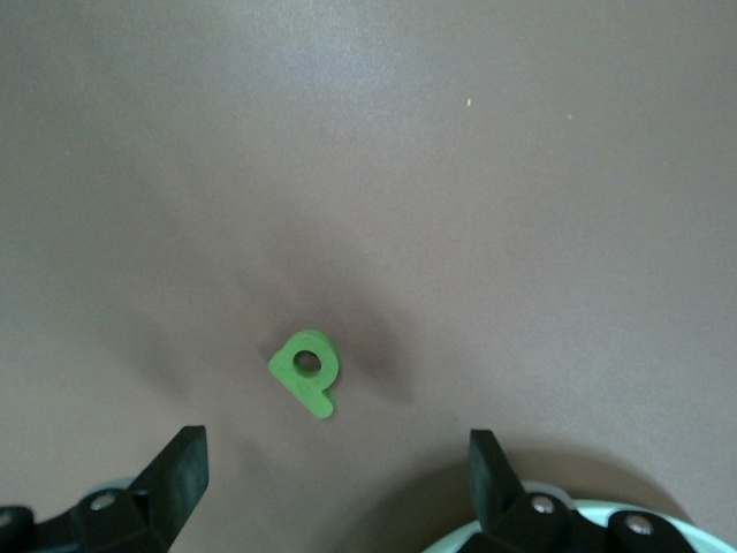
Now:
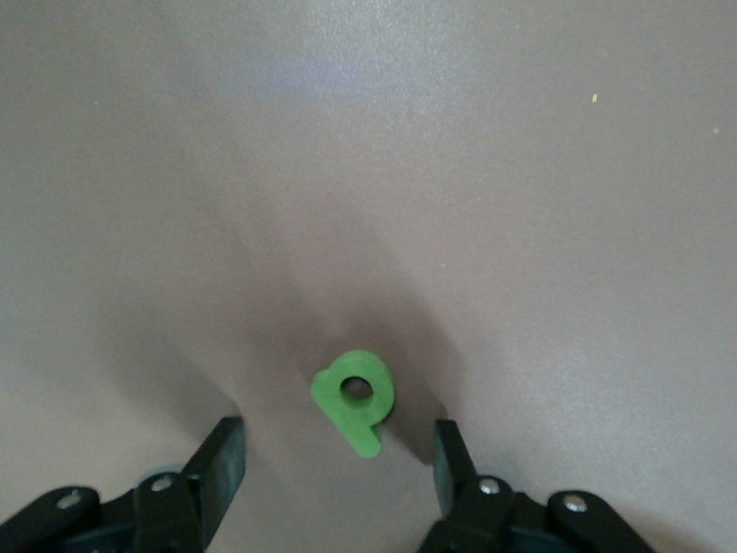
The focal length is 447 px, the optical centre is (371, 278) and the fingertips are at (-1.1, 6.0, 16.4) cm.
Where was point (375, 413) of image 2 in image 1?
[325, 379]
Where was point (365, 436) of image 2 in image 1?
[319, 399]
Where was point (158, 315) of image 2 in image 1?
[135, 319]
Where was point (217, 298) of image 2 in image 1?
[183, 300]
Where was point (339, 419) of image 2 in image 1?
[296, 388]
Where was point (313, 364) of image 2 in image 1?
[269, 345]
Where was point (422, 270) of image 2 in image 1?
[349, 257]
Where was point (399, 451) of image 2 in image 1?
[349, 409]
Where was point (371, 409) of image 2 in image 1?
[321, 376]
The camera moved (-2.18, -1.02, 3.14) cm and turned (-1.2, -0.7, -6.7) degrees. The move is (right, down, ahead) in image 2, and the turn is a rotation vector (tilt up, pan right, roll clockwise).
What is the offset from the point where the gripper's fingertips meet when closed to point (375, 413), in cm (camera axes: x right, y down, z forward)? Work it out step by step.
Same point in image 1: (325, 379)
Lens distortion: small
With the camera's turn undone = (325, 379) rotated by (1.2, 0.7, 6.7) degrees = (320, 363)
Parallax in x = 320 - 375 = -55 px
Pixels from centre = 320 - 371 = -51 px
Depth = (focal length · move right - pixels from centre · move ahead) / parallax = (447 · (-2.18) - (-51) · 3.14) / (-55) = (-974.46 - (-160.14)) / (-55) = -814.32 / (-55) = 14.8 cm
Right of the camera = (x - centre x) · depth / focal length = (375 - 371) · 14.8 / 447 = 0.1 cm
Down from the camera = (y - centre y) · depth / focal length = (413 - 278) · 14.8 / 447 = 4.5 cm
From the fingertips = (right, down, depth) - fingertips = (0.1, 4.5, 14.8) - (-1.1, 6.0, 16.4) = (1.2, -1.5, -1.6) cm
Would the fingertips close on that exact spot? maybe
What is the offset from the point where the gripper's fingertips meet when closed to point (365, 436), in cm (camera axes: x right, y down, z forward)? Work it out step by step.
Same point in image 1: (319, 399)
Lens distortion: small
With the camera's turn undone = (319, 399) rotated by (1.2, 0.7, 6.7) degrees = (312, 382)
Parallax in y = 382 - 436 = -54 px
Pixels from centre = 382 - 278 = 104 px
Depth = (focal length · move down - pixels from centre · move ahead) / parallax = (447 · (-1.02) - 104 · 3.14) / (-54) = (-455.94 - 326.56) / (-54) = -782.5 / (-54) = 14.5 cm
Right of the camera = (x - centre x) · depth / focal length = (365 - 371) · 14.5 / 447 = -0.2 cm
Down from the camera = (y - centre y) · depth / focal length = (436 - 278) · 14.5 / 447 = 5.1 cm
From the fingertips = (right, down, depth) - fingertips = (-0.2, 5.1, 14.5) - (-1.1, 6.0, 16.4) = (0.9, -0.9, -1.9) cm
Would the fingertips close on that exact spot? maybe
